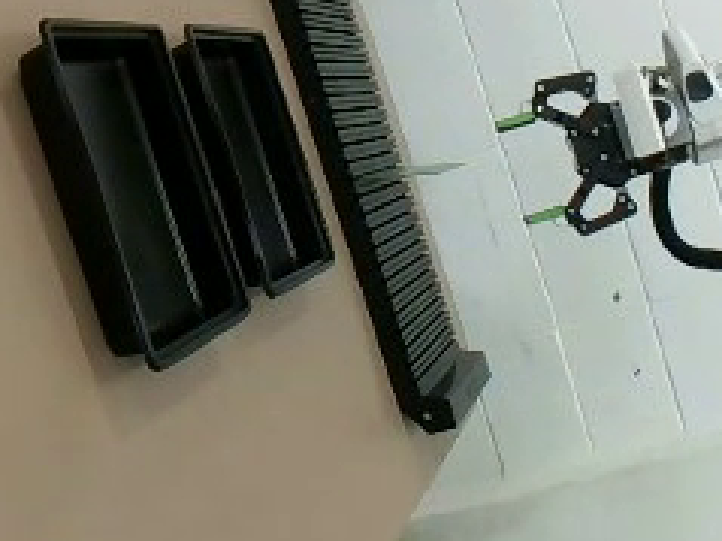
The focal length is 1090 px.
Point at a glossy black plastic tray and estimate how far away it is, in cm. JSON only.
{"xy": [173, 279], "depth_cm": 64.8}
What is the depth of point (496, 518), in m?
2.210
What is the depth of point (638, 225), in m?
2.065
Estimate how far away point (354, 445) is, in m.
0.845
